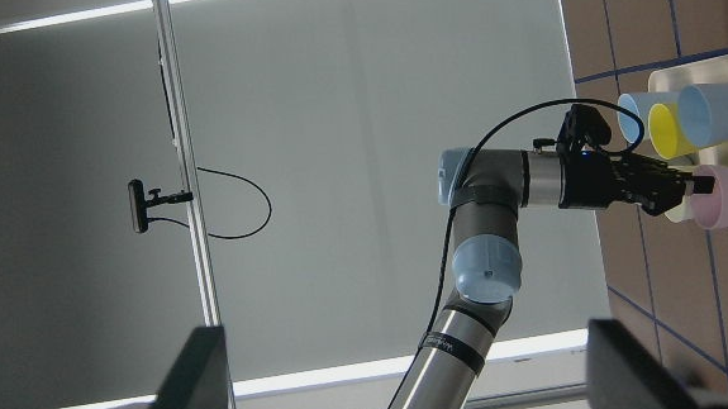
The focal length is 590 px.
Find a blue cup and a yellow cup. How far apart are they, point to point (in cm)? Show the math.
Blue cup: pixel (715, 112), depth ≈ 66.9 cm
Yellow cup: pixel (670, 142), depth ≈ 80.2 cm
Offset in the image plane ≈ 4.2 cm
Depth offset = 80.2 − 66.9 = 13.3 cm
Total distance = √(offset in the image plane² + depth offset²) = √(4.2² + 13.3²) = 13.9 cm
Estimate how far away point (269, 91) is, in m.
2.50
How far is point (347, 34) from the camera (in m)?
2.48
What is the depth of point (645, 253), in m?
1.12
